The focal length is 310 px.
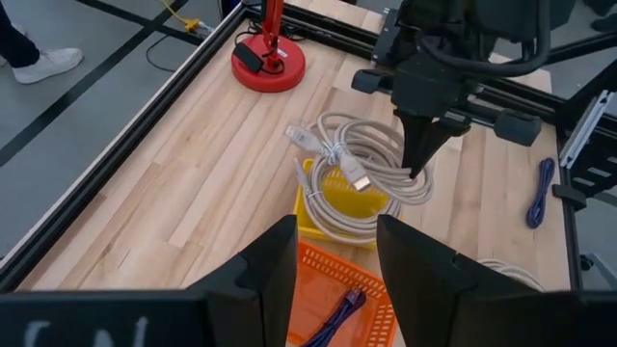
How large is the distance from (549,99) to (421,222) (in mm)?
447

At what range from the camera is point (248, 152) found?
0.530 meters

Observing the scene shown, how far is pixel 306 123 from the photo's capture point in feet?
1.903

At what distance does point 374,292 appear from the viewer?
1.349 feet

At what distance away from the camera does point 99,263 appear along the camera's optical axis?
1.347ft

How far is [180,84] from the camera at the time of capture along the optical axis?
0.579 metres

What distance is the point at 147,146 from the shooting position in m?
0.510

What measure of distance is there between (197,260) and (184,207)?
0.085 meters

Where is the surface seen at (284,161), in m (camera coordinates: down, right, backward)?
(-0.026, -0.044, -0.531)

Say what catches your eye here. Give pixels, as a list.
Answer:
- beige coil [371, 173]

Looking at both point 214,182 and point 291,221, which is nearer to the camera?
point 291,221

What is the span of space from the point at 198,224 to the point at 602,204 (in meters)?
2.084

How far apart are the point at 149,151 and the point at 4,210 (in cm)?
125.9

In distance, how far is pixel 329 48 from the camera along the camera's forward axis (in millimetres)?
701

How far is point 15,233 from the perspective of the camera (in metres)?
1.220

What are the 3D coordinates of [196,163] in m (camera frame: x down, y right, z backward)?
(-0.022, -0.187, -0.507)

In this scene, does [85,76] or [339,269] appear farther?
[85,76]

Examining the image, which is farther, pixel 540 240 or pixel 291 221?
pixel 540 240
